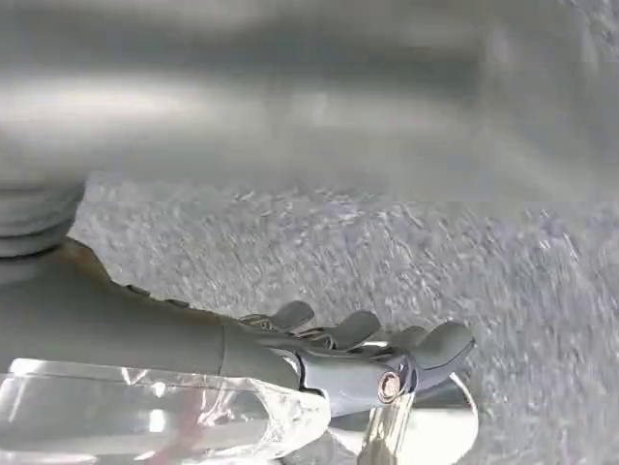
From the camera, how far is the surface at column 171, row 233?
Roughly 92 cm

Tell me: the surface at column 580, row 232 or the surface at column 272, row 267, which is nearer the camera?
The surface at column 580, row 232

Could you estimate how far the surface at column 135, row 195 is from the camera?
Roughly 91 cm

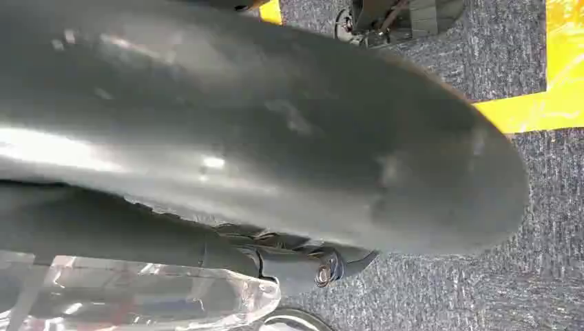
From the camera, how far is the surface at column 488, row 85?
Roughly 52 cm

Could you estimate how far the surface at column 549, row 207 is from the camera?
Roughly 51 cm

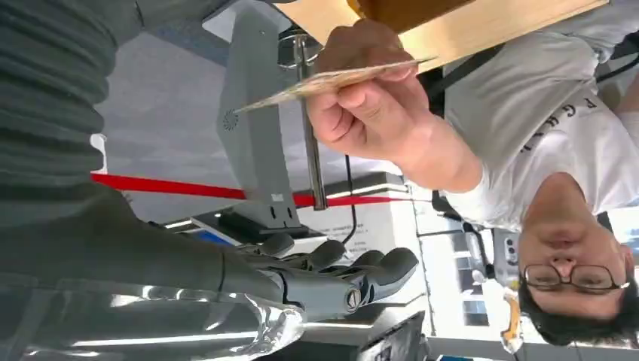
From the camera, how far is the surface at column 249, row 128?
Roughly 138 cm

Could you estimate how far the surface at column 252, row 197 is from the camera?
Roughly 134 cm

